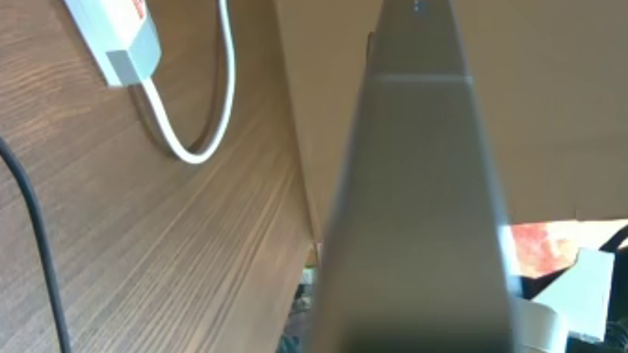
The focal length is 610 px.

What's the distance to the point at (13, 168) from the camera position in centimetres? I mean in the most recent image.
Approx. 35.0cm
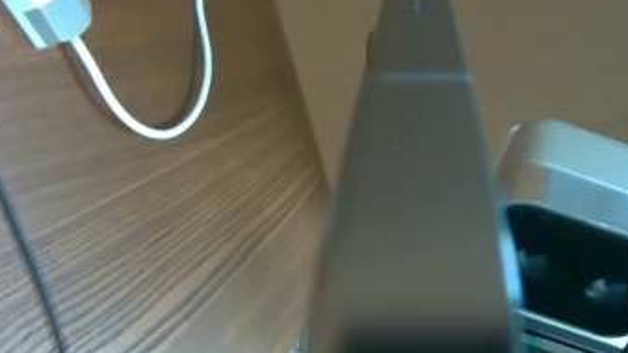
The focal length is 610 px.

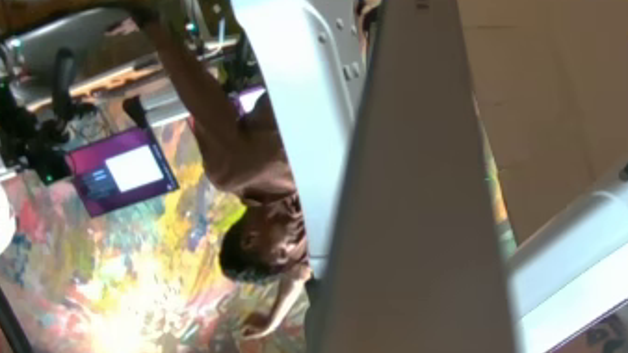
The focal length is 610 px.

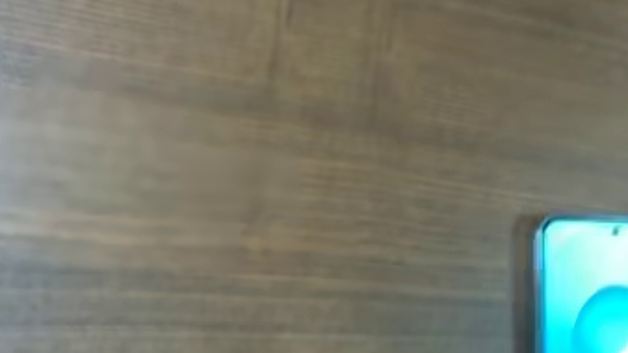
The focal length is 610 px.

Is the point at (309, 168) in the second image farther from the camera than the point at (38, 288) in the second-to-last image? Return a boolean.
False
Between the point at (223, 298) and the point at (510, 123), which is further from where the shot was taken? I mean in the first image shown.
The point at (510, 123)
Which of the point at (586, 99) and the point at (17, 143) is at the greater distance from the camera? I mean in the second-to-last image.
The point at (17, 143)
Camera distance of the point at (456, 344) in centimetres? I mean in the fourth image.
Approx. 20.6cm
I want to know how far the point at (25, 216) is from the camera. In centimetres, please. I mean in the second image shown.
Approx. 46.2cm
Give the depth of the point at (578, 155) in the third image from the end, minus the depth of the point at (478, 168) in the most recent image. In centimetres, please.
-10.2cm
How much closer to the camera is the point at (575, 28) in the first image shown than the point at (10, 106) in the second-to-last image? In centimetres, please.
70.5cm
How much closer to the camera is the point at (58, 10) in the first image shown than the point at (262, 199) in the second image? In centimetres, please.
37.7cm
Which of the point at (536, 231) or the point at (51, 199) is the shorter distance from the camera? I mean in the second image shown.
The point at (536, 231)
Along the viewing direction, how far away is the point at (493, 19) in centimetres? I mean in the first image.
Approx. 82.8cm
